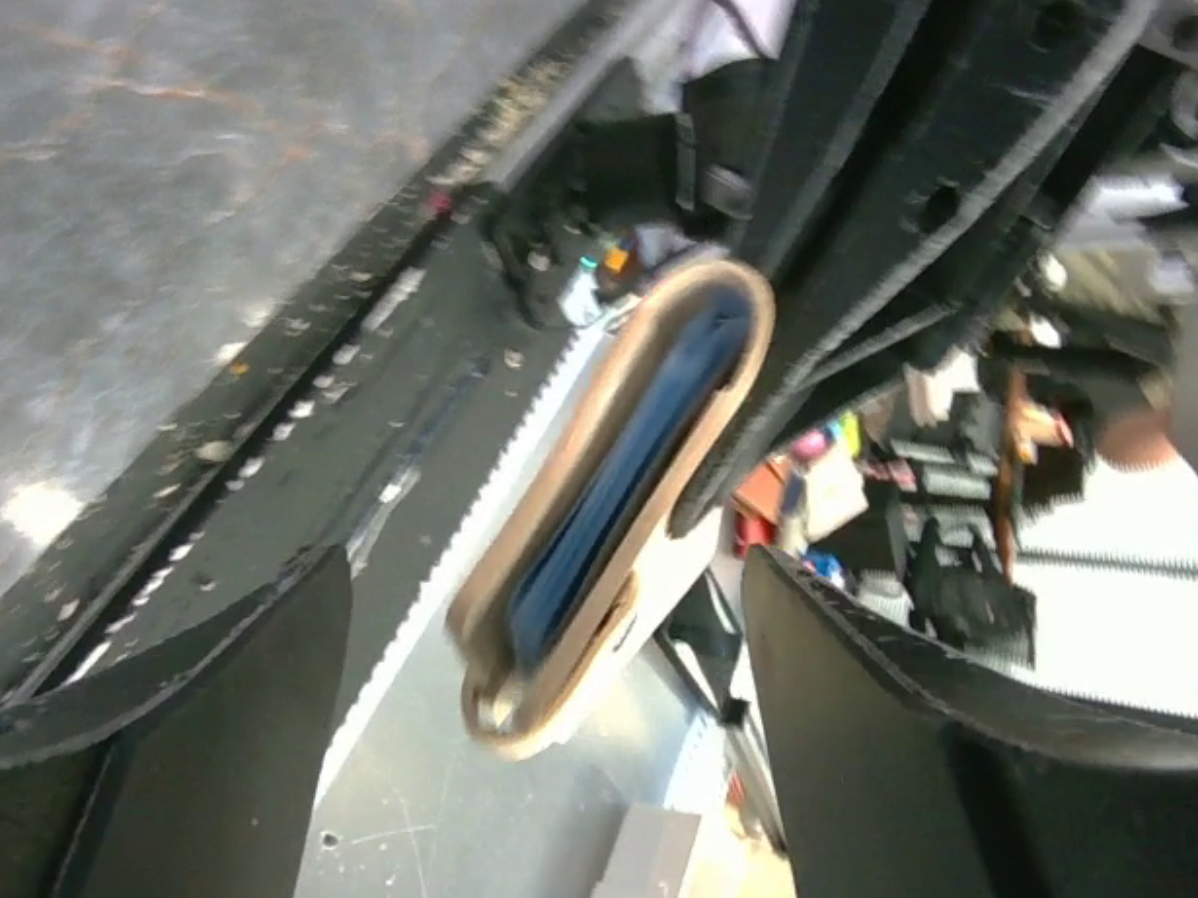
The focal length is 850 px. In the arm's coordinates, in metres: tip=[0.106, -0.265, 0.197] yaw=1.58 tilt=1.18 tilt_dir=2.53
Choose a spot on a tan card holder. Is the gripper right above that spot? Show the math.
Tan card holder: pixel (523, 715)
Where the gripper would land: (37, 505)
Gap right in the image ≈ -0.015 m, after correcting for the viewing angle (in raw pixels, the point is right of the landing spot)
Gap up in the image ≈ -0.023 m
Image right, in the arm's axes = (cos(yaw), sin(yaw)) = (cos(1.58), sin(1.58)) = (-0.009, 1.000)
Image up, in the arm's axes = (-sin(yaw), cos(yaw)) = (-1.000, -0.009)
Move = gap right × image right + gap up × image up = -0.015 × (-0.009, 1.000) + (-0.023) × (-1.000, -0.009) = (0.023, -0.015) m
Target = tip + move = (0.106, -0.265) + (0.023, -0.015) = (0.129, -0.280) m
Distance to move = √(0.023² + (-0.015)²) = 0.027 m
Lined up (within 0.02 m)? 0.027 ≥ 0.02, so no
